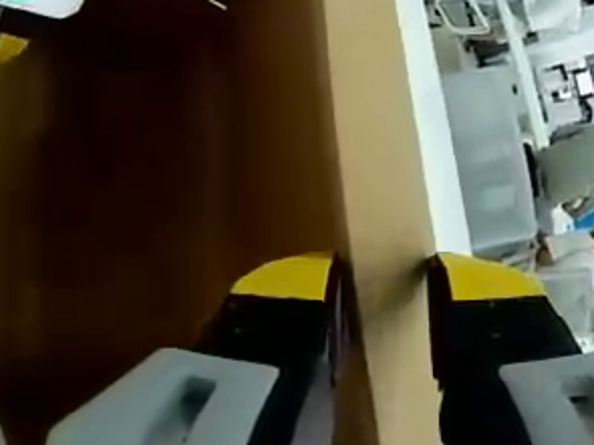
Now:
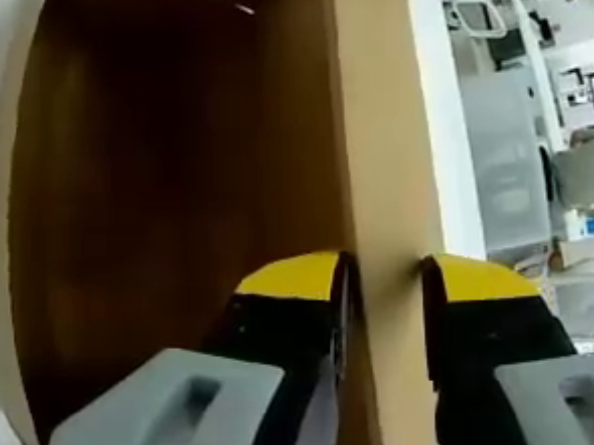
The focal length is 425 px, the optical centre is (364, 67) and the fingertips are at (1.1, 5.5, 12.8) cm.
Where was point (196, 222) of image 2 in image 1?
[168, 223]
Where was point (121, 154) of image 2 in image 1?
[91, 153]
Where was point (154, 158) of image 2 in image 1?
[124, 157]
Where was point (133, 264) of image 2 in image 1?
[107, 266]
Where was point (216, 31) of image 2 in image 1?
[189, 29]
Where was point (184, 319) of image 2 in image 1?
[159, 321]
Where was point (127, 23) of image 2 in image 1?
[93, 19]
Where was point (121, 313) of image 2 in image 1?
[96, 315]
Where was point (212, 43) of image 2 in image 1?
[184, 41]
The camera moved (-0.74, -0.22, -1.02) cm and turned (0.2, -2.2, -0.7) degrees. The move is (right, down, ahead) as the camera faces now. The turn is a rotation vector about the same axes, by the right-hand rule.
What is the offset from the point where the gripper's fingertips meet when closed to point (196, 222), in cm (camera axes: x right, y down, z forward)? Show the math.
Same point in image 1: (168, 223)
Lens distortion: too large to triangulate
Estimated depth ~ 26.1 cm
Right of the camera ~ -11.5 cm
Down from the camera ~ 10.6 cm
Offset = (right, down, depth) - fingertips = (-11.5, 10.6, 26.1) - (1.1, 5.5, 12.8) = (-12.6, 5.1, 13.3) cm
If I closed now, would that point be between the fingertips? no
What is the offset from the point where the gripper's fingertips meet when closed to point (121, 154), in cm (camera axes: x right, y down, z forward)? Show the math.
Same point in image 1: (91, 153)
Lens distortion: too large to triangulate
Estimated depth ~ 26.8 cm
Right of the camera ~ -17.6 cm
Down from the camera ~ 6.3 cm
Offset = (right, down, depth) - fingertips = (-17.6, 6.3, 26.8) - (1.1, 5.5, 12.8) = (-18.7, 0.8, 14.0) cm
If I closed now, would that point be between the fingertips? no
